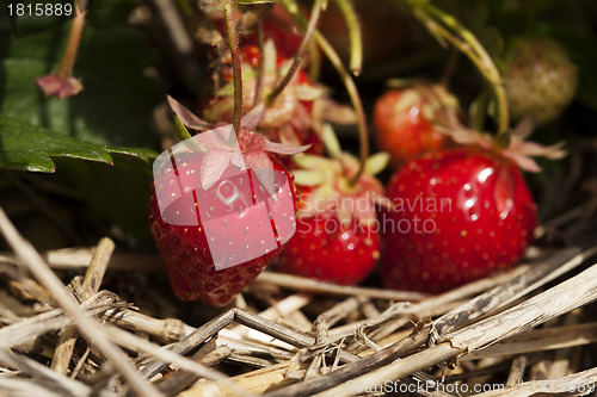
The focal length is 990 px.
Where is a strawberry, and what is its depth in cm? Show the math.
Location: (221, 210)
Endpoints: (204, 301), (247, 115)
Size in pixels = √((247 - 204)² + (301 - 115)²) = 191 px
True size ≈ 3.6 cm
Depth = focal length · true size / size in pixels = 990 · 3.6 / 191 = 18.7 cm
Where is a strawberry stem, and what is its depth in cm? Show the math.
Location: (352, 99)
Endpoints: (318, 31), (362, 173)
Size in pixels = √((362 - 318)² + (173 - 31)²) = 149 px
True size ≈ 3.2 cm
Depth = focal length · true size / size in pixels = 990 · 3.2 / 149 = 21.3 cm
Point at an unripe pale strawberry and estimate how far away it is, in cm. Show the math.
Location: (539, 80)
Endpoints: (539, 38), (540, 123)
Size in pixels = √((540 - 539)² + (123 - 38)²) = 85 px
True size ≈ 2.0 cm
Depth = focal length · true size / size in pixels = 990 · 2.0 / 85 = 23.3 cm
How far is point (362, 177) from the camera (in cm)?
22.7
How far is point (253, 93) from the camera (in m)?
0.206
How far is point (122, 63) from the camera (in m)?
0.234
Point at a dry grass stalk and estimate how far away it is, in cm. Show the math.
Location: (88, 290)
Endpoints: (56, 371), (109, 239)
Size in pixels = √((109 - 56)² + (371 - 239)²) = 142 px
True size ≈ 2.8 cm
Depth = focal length · true size / size in pixels = 990 · 2.8 / 142 = 19.5 cm
